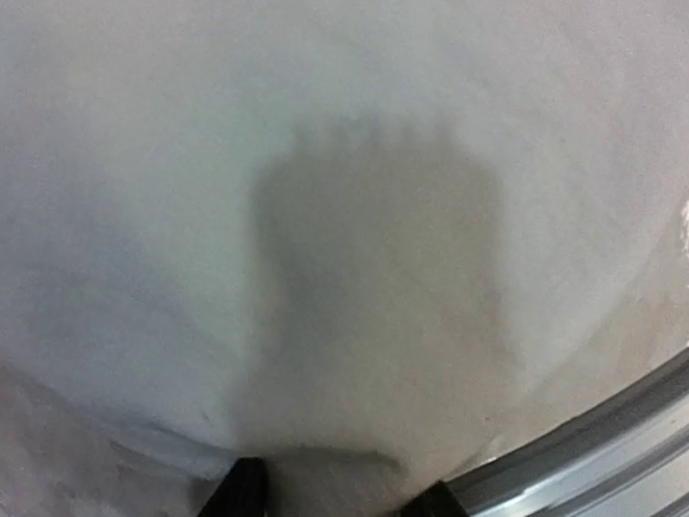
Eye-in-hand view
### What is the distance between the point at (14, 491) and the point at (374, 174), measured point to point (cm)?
about 13.1 cm

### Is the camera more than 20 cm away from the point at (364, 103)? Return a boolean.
false

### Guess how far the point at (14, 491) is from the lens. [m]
about 0.102 m

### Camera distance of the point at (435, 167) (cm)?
about 8.3 cm

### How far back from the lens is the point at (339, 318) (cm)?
about 9.0 cm

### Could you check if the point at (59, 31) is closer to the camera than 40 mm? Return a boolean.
false

